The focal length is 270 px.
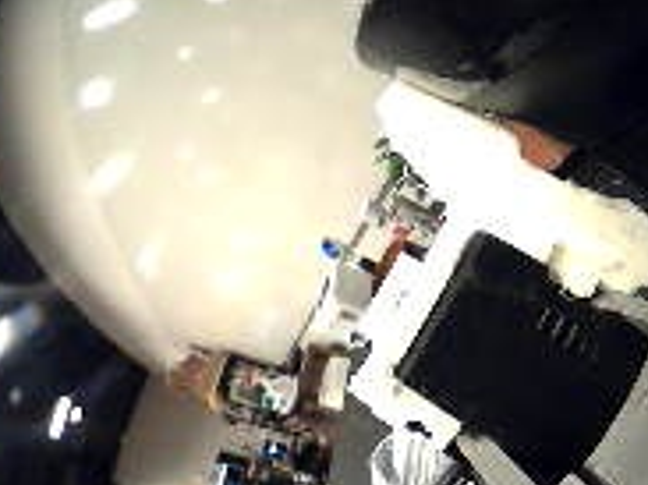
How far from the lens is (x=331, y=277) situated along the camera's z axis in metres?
0.924

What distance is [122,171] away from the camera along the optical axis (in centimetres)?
102.0

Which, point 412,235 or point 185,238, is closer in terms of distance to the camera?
point 412,235

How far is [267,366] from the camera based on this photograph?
2.321 meters

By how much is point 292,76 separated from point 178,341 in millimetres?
2846

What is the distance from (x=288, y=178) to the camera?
2.948 feet

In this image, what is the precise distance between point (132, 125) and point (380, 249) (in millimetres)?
1059

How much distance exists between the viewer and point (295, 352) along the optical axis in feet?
5.706

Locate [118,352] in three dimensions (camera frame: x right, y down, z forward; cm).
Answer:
(-414.2, 196.2, 422.1)

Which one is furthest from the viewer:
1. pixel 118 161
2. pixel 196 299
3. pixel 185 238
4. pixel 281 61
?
pixel 196 299

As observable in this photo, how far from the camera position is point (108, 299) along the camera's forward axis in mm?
2296

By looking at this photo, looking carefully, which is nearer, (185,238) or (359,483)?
(359,483)

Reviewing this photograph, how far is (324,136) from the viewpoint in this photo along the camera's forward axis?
0.766m

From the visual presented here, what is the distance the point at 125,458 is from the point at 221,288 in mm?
5992

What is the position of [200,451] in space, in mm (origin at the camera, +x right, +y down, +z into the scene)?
(-2713, 4205, 4194)

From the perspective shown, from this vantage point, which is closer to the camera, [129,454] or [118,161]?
[118,161]

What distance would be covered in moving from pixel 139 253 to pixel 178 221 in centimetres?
55.1

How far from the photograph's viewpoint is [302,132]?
77.3 centimetres

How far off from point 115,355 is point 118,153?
16.865 ft

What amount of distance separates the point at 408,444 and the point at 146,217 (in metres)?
1.419

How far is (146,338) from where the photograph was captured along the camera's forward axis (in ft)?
9.480

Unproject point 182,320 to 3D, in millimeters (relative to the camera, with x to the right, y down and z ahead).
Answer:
(-1224, 622, 2073)

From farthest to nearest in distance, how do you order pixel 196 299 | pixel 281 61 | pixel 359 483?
pixel 196 299, pixel 281 61, pixel 359 483
